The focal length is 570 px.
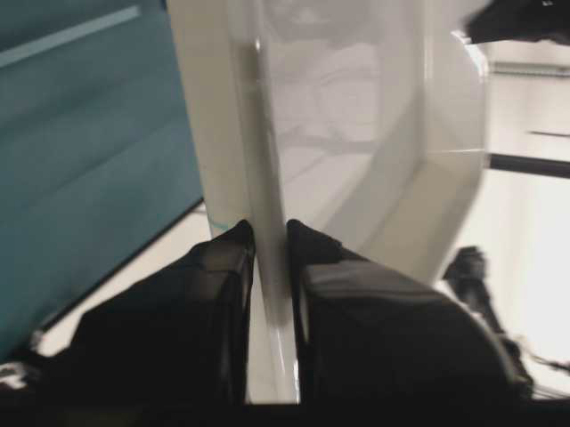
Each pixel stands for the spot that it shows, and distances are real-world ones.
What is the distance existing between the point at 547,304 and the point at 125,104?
6.215ft

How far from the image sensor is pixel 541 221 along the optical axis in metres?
1.999

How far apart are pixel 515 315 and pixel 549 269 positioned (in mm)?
231

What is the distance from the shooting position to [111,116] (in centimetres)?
66.6

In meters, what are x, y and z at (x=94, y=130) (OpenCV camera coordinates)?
(-0.205, -0.091, 0.647)

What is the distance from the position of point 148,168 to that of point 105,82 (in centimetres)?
13.1

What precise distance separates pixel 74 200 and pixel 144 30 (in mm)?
224

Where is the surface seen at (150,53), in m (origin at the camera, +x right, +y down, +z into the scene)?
(-0.155, -0.194, 0.703)

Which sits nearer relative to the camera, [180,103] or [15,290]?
[15,290]

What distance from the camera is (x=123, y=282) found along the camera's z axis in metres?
0.736

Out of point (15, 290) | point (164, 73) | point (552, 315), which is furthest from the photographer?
point (552, 315)

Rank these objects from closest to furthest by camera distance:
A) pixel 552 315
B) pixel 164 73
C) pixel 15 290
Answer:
pixel 15 290 < pixel 164 73 < pixel 552 315

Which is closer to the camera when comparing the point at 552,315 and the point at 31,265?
the point at 31,265

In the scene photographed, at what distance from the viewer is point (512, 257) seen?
81.90 inches

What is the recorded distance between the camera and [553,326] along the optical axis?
2.092 meters

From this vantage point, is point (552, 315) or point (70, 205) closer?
point (70, 205)

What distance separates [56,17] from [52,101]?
0.282 feet

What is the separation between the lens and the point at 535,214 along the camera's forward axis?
6.559 ft

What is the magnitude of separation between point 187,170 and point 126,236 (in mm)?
138

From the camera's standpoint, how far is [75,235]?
0.651 metres

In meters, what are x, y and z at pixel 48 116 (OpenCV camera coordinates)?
(-0.236, -0.098, 0.590)

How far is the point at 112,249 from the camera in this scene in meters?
0.706

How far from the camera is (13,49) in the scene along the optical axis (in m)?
0.538
